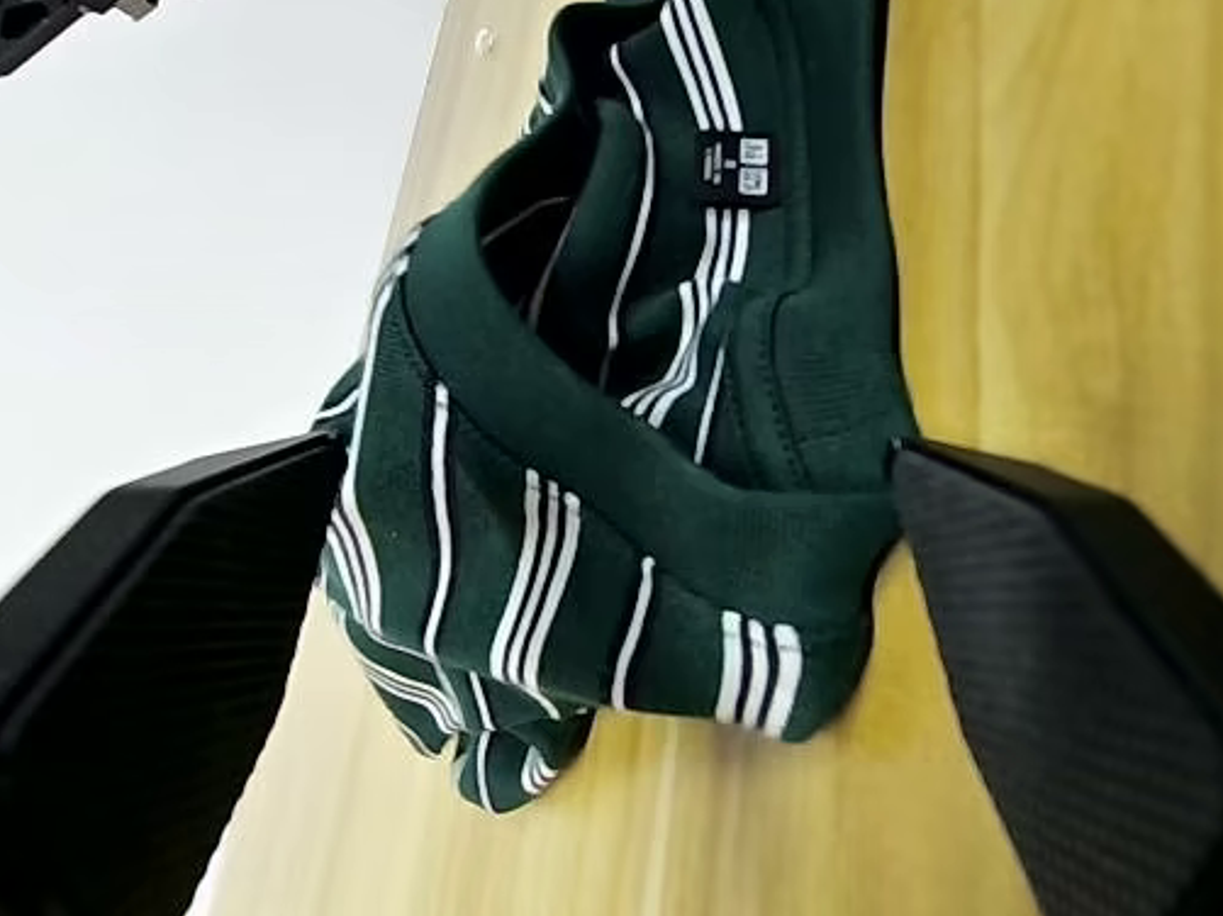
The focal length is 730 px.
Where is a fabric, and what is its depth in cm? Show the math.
Location: (617, 417)
Opposite edges: (380, 287), (891, 273)
Span in pixels = √((891 − 380)² + (287 − 273)²) = 511 px
Physical span ≈ 8.8 cm
Depth = focal length × physical span / span in pixels = 730 × 8.8 / 511 = 12.6 cm
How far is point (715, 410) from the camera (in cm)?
13.6
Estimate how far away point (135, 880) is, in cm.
5.9
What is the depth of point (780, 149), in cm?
14.9
